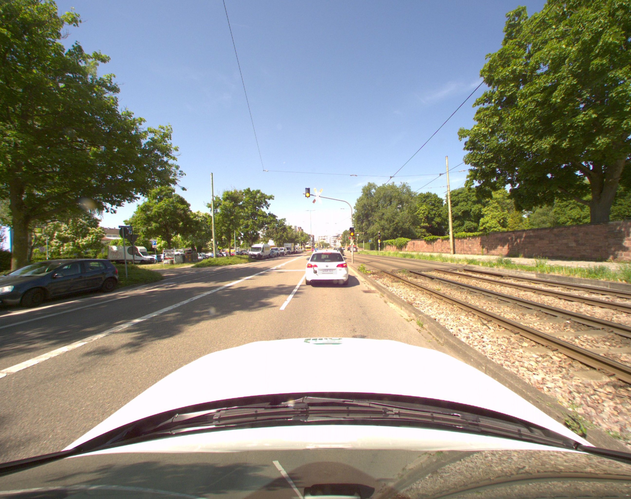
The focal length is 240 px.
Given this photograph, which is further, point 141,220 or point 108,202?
point 141,220

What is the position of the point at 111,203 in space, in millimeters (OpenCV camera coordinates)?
(-10296, -2173, 11685)

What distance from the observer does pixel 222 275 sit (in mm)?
14767

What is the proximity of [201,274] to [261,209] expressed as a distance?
27767 mm

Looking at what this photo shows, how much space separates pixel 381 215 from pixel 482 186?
43033 mm

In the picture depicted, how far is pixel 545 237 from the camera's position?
15.6 m

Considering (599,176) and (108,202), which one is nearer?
(108,202)

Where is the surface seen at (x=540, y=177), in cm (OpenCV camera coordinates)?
(1338, -425, 1434)

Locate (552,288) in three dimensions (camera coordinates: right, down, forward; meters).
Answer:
(7.70, 1.31, 7.80)

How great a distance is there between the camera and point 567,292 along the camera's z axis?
7.15 meters

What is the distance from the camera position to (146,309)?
6.25 m

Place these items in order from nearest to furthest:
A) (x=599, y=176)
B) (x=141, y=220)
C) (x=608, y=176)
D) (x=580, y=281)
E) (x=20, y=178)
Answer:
(x=580, y=281), (x=20, y=178), (x=608, y=176), (x=599, y=176), (x=141, y=220)

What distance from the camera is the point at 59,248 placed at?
32.8 meters

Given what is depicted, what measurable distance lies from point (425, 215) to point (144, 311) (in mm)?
83354

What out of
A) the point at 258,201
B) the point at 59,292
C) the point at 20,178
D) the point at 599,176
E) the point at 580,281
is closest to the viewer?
the point at 580,281

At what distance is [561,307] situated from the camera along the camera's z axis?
17.8 feet

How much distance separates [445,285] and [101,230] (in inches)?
1845

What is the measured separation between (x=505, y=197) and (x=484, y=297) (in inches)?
554

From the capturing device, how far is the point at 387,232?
185ft

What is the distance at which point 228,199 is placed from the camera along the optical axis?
32.1 metres

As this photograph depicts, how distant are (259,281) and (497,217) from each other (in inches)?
3343

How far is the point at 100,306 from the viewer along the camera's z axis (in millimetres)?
7143

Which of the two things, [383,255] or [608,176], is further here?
[383,255]
